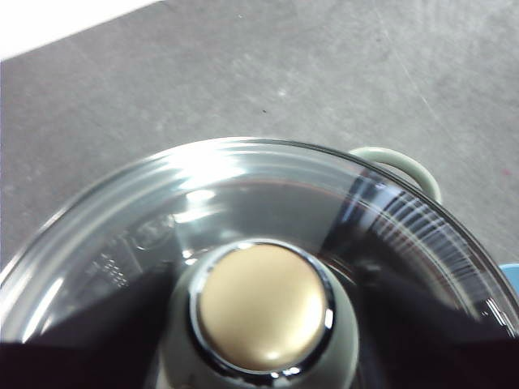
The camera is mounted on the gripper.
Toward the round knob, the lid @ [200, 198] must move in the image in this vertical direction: down.
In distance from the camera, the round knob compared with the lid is closer.
